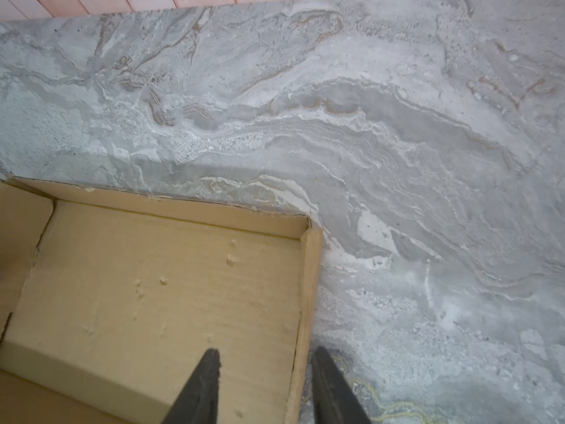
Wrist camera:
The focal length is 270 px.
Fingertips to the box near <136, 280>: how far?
About 0.182 m straight-line.
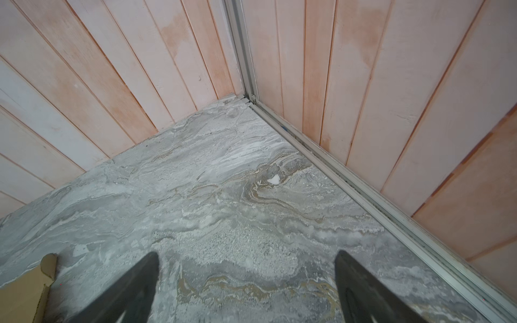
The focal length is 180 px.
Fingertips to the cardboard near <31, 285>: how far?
About 0.407 m straight-line.
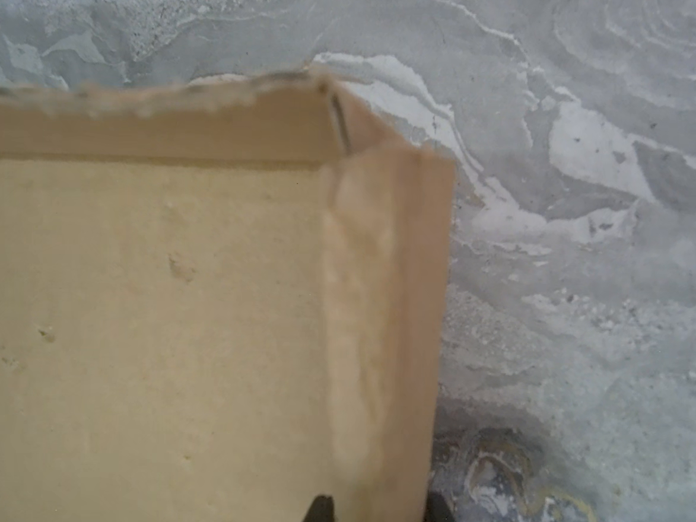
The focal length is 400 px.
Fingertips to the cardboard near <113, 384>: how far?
About 0.103 m straight-line.
